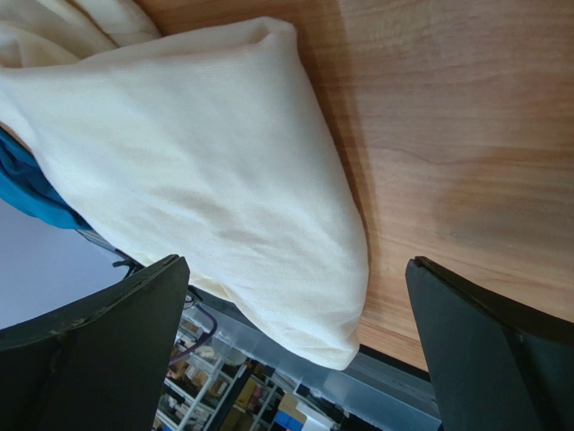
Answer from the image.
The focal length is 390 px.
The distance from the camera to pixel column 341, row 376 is 20.5 inches.
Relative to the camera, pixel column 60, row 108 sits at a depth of 6.5 inches.
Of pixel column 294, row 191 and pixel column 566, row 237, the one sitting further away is pixel column 294, row 191.
